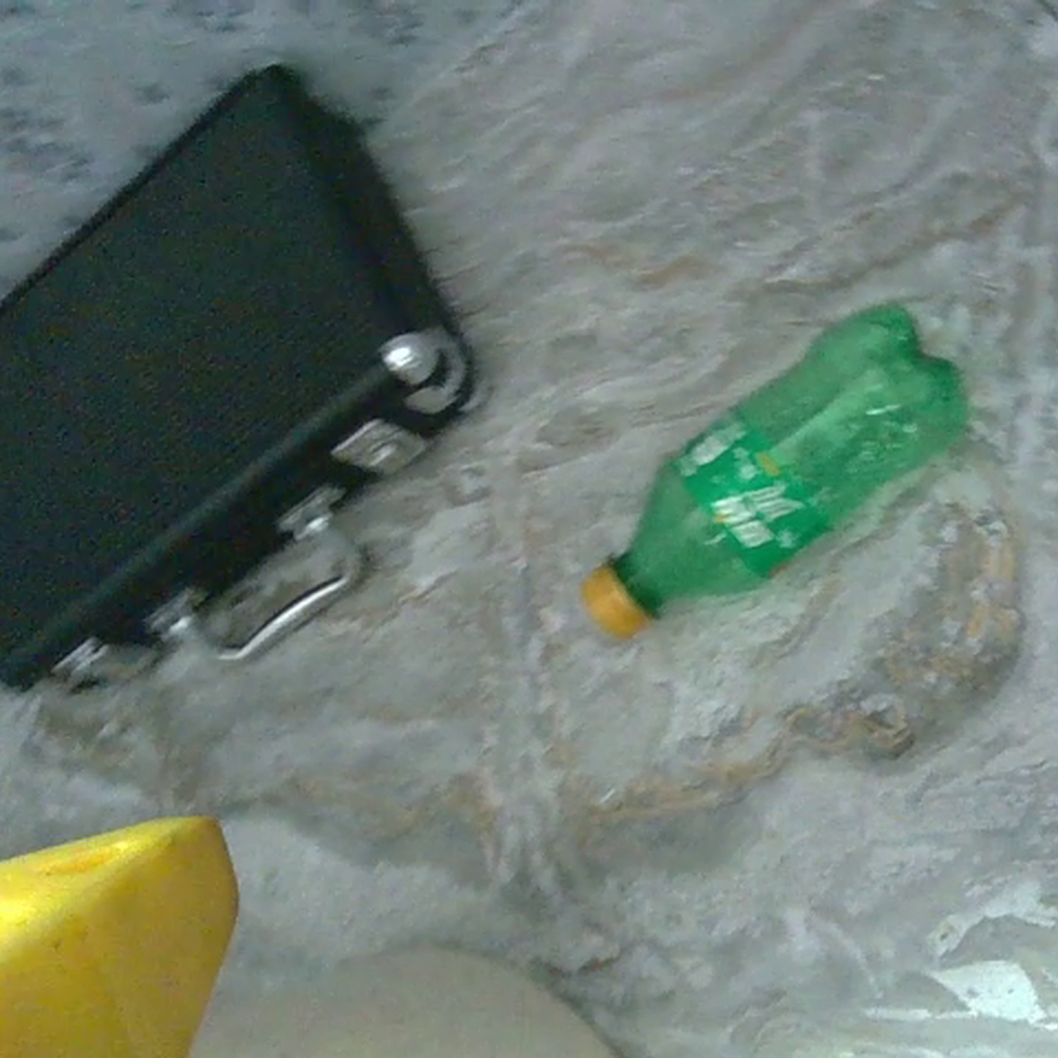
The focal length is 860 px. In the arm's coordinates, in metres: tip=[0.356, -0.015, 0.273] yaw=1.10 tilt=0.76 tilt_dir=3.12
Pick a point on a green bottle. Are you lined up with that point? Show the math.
Green bottle: at (794, 457)
Going straight down, the gripper lands at: (913, 759)
Gap right in the picture ≈ -0.025 m
Gap up in the picture ≈ 0.105 m
Picture right, in the arm's axes = (cos(yaw), sin(yaw)) = (cos(1.10), sin(1.10)) = (0.454, 0.891)
Picture up, in the arm's axes = (-sin(yaw), cos(yaw)) = (-0.891, 0.454)
Move = gap right * picture right + gap up * picture up = -0.025 * (0.454, 0.891) + 0.105 * (-0.891, 0.454) = (-0.105, 0.025) m
Goal = tip + move = (0.356, -0.015) + (-0.105, 0.025) = (0.251, 0.010) m
Distance to move = sqrt((-0.105)^2 + 0.025^2) = 0.108 m
Lined up (within 0.02 m)? 0.108 >= 0.02, so no
